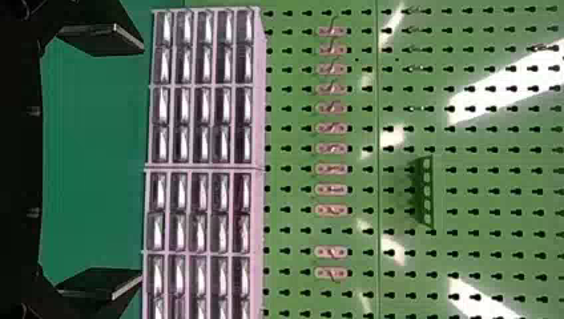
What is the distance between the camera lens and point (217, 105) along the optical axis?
22.69 inches

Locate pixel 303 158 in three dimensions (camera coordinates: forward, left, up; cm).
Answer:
(70.5, -5.0, 0.8)

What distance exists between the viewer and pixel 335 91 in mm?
711

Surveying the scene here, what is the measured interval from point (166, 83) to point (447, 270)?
752 millimetres

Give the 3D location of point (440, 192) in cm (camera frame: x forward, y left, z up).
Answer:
(61.1, -33.7, -6.4)

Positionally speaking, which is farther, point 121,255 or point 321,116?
point 321,116

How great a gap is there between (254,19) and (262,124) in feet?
0.721

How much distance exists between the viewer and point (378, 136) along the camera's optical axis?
0.699m

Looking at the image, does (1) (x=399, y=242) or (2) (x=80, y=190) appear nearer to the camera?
(2) (x=80, y=190)

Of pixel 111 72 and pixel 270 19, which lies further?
pixel 270 19

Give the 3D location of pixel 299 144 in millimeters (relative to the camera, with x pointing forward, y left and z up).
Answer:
(708, -41, 44)

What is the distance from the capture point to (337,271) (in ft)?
2.232

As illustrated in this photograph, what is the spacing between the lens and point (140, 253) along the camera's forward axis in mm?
554

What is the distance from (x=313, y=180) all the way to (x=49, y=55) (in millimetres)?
533

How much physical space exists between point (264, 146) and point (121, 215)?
333 mm

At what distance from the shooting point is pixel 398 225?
0.683 m

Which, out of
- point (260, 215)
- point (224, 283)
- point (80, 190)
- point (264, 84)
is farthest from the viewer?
point (264, 84)

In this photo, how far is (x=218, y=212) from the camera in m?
0.557

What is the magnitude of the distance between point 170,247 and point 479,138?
73.7 centimetres

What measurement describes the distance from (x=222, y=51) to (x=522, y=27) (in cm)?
72.5

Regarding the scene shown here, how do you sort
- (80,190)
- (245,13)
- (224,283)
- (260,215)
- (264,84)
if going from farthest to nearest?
(264,84), (260,215), (245,13), (224,283), (80,190)

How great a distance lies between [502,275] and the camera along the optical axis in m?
0.664

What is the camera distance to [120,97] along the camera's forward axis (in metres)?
0.498
